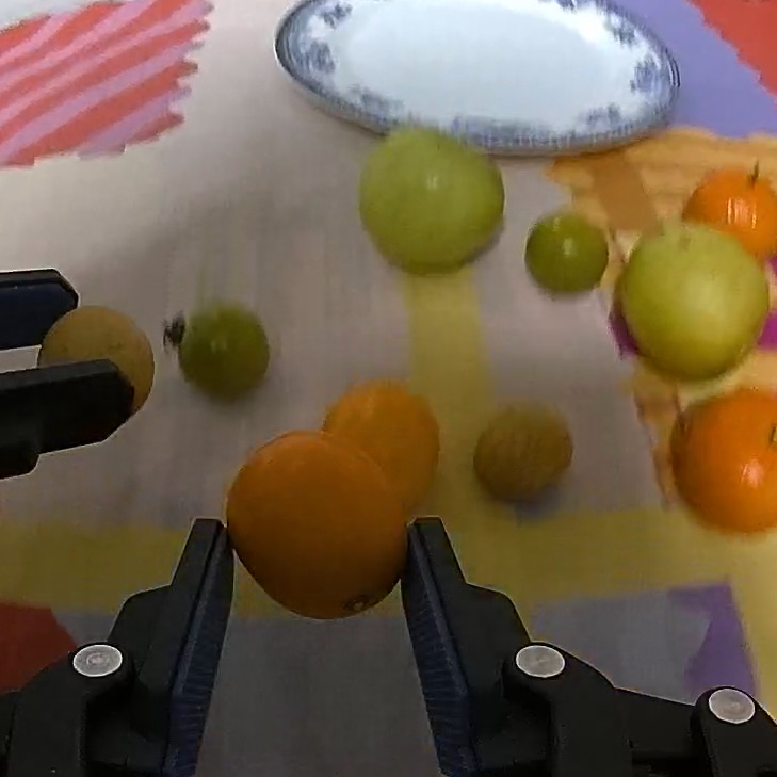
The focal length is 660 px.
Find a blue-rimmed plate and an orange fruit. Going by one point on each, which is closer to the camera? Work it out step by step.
Blue-rimmed plate: pixel (499, 58), depth ≈ 32.0 cm
Orange fruit: pixel (316, 520), depth ≈ 10.5 cm
Depths: 10.5 < 32.0
Closer to the camera: orange fruit
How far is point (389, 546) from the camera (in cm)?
10.6
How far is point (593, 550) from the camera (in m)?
0.165
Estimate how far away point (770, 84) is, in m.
0.308
